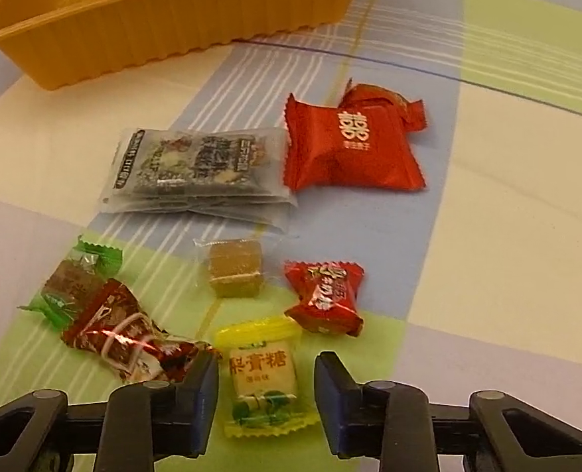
Question: What's farther from the viewpoint: pixel column 447, row 88 or pixel column 156, row 179?
Answer: pixel column 447, row 88

Question: In three-dimensional space, how far apart are pixel column 129, row 150 and pixel column 218, row 97 (cm)?
Answer: 7.8cm

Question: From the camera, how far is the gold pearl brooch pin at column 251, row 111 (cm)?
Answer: not in view

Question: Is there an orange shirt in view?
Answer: no

